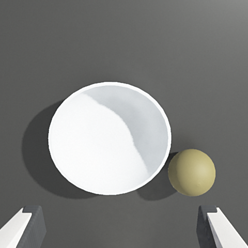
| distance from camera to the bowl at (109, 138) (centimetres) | 34.3 |
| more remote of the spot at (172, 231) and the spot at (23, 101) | spot at (172, 231) |
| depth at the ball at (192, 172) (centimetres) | 31.0 |
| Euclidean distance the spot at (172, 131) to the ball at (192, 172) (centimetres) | 6.1 |
